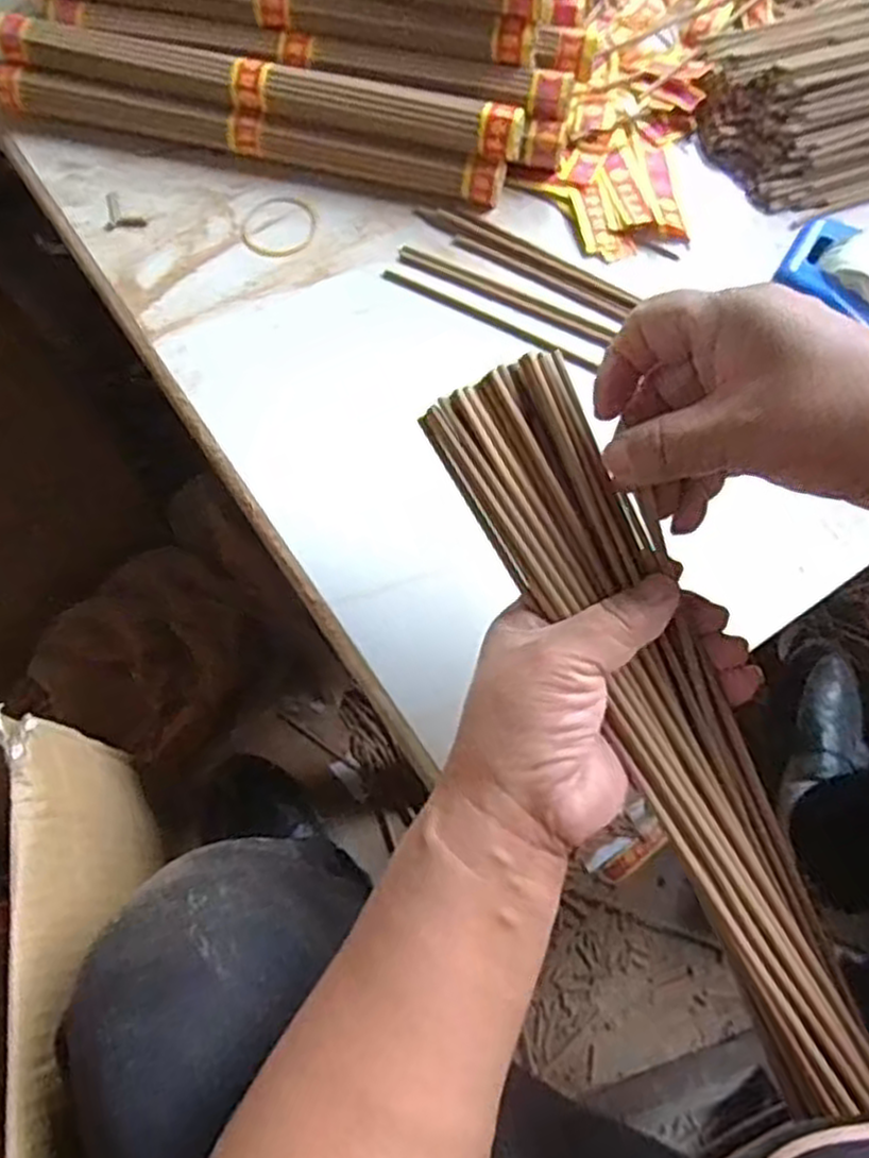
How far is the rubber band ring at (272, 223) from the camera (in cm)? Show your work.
Opposite edges: (239, 228), (317, 228)
True span ≈ 4.6 cm
Span in pixels = 317 − 239 = 78 px
Focal length ≈ 810 px
Depth = focal length × true span / span in pixels = 810 × 4.6 / 78 = 47.8 cm
